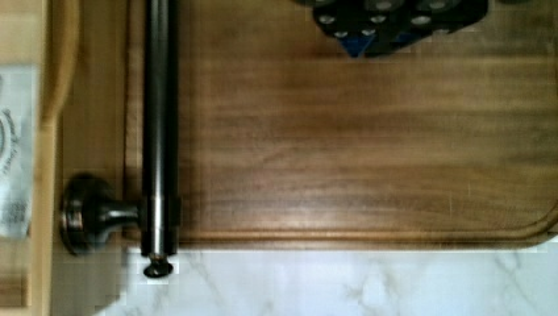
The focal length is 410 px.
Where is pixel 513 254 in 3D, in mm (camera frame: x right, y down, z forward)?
(176, 78, 314)

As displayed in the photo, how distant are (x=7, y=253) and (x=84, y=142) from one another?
0.123 meters

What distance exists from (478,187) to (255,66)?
0.639 feet

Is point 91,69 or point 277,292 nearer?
point 91,69

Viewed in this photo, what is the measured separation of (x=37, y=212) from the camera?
0.717 ft

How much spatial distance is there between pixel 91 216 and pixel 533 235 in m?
0.306

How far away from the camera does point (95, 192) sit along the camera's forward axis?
0.801 feet

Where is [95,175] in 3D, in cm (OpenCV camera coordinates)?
(-12.3, 1.4, 26.5)

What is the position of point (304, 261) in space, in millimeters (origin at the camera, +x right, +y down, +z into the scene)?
(15, 85, 321)

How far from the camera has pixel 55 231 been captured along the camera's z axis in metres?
0.221

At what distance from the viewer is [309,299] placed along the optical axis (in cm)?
31.8

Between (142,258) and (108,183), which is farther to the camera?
(142,258)

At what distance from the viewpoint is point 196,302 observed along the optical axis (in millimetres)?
322

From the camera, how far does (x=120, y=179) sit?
1.010 ft

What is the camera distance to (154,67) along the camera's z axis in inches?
9.98

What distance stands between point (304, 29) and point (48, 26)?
17.9 centimetres

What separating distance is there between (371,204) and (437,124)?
0.263 feet

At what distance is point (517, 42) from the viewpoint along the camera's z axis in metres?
0.317

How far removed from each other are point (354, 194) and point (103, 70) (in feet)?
0.664

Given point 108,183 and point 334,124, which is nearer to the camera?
point 108,183

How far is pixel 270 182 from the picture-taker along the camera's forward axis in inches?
12.34
